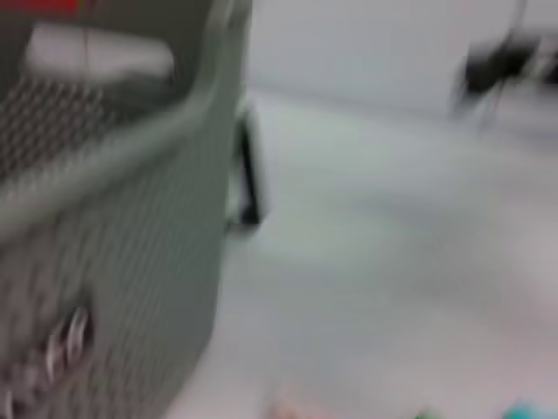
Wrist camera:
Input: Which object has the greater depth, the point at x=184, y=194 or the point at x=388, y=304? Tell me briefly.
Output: The point at x=388, y=304 is more distant.
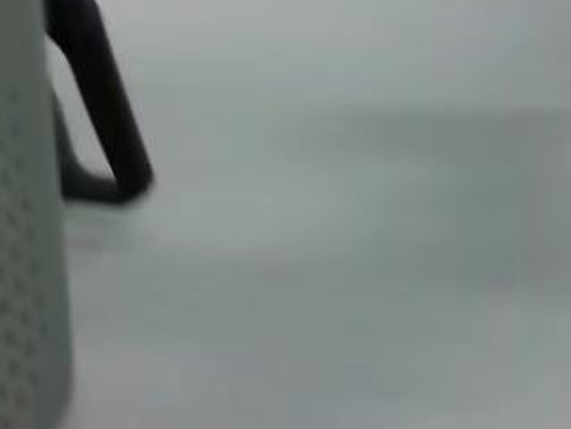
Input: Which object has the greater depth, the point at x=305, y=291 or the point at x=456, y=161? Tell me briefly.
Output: The point at x=456, y=161 is more distant.
